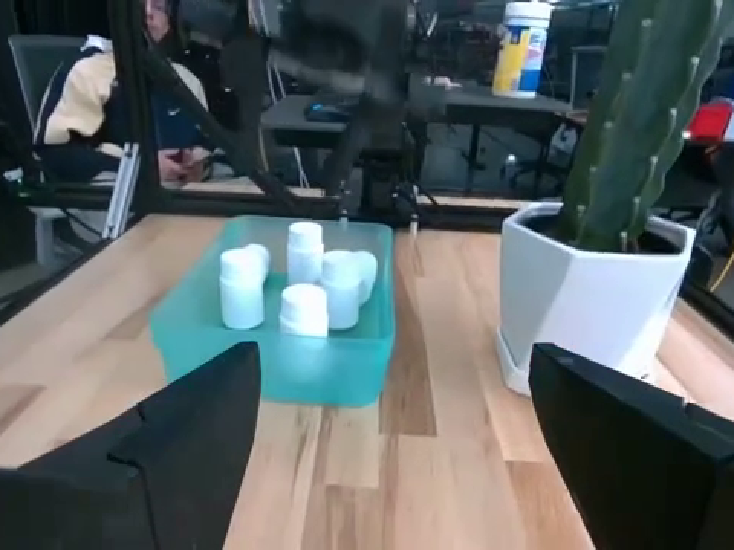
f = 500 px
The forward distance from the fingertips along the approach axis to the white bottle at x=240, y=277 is 343mm.
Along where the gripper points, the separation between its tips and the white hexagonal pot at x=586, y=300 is 222mm.
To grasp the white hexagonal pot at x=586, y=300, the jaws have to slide right.
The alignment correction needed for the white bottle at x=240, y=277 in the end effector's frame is 121mm to the left and 111mm down.
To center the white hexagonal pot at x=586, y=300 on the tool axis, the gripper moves 149mm to the right and 82mm down.
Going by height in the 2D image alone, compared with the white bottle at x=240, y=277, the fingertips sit lower.
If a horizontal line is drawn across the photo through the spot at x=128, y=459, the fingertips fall above it.
